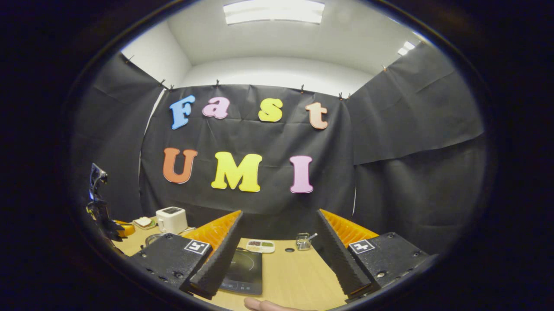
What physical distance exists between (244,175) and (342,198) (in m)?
0.78

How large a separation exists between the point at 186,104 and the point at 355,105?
164.0cm

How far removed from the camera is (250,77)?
6.255ft

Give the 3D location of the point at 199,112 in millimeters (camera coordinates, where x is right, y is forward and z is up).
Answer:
(-743, 1096, 497)

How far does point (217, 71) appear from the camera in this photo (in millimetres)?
2002

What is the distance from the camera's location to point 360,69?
205.5 centimetres

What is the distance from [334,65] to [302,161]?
2.65m

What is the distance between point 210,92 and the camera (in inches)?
45.87

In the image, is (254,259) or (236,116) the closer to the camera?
(254,259)

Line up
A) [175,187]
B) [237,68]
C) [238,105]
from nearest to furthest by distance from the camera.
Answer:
[175,187] → [238,105] → [237,68]

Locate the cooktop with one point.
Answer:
(243, 272)

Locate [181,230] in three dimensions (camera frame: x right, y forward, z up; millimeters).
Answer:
(-605, 595, -509)

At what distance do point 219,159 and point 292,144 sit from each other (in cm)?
59.1

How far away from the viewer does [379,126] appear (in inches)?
29.32

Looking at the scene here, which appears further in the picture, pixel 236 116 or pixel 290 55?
pixel 290 55

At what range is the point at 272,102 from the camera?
118.6 cm

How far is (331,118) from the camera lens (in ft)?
3.79

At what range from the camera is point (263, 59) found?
2.08 m
